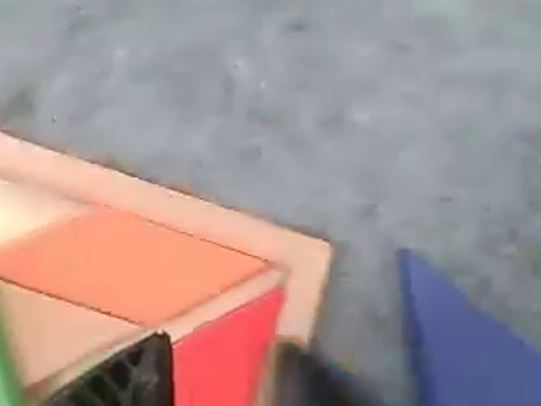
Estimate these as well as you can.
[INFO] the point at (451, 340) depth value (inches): 8.2
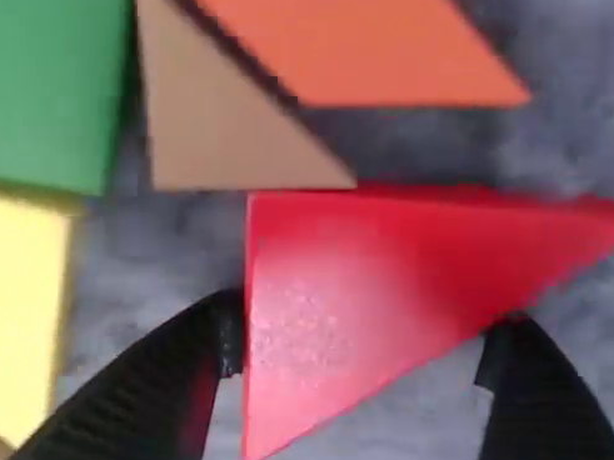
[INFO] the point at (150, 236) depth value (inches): 4.7
